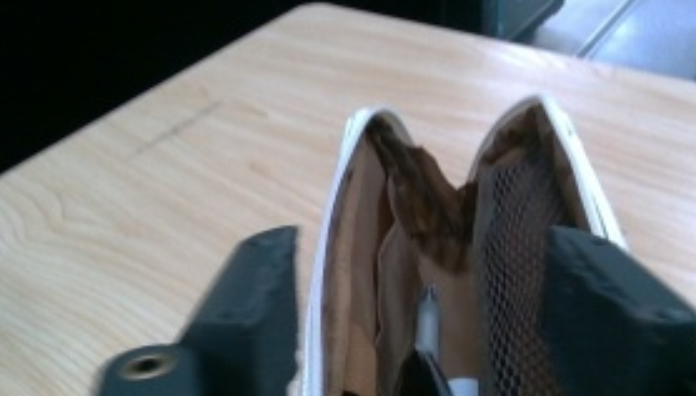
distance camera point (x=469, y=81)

0.444 meters

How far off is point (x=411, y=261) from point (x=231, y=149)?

0.199 meters

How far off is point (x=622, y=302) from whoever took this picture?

0.071 meters

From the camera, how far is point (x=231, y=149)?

0.411 meters

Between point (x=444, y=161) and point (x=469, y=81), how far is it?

0.108 meters

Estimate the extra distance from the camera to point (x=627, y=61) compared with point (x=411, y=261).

1.395 meters

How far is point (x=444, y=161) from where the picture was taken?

0.368 meters

